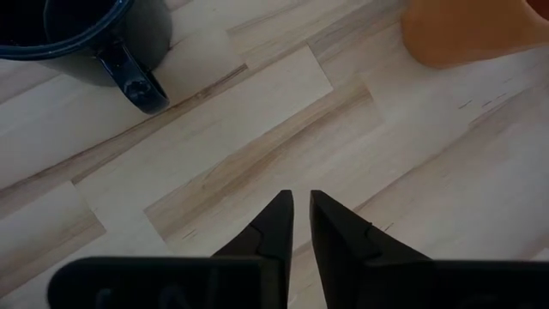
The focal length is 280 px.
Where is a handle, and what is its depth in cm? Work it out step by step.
Location: (134, 78)
Edges: (120, 88), (146, 69)
Size in pixels = sqrt((146 - 120)**2 + (88 - 69)**2) = 32 px
Real size ~ 1.7 cm
Depth = focal length * real size / size in pixels = 280 * 1.7 / 32 = 14.9 cm
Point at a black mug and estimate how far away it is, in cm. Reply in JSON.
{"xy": [96, 39], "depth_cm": 12.1}
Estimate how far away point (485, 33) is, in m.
0.168
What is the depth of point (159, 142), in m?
0.208
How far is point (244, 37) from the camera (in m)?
0.216
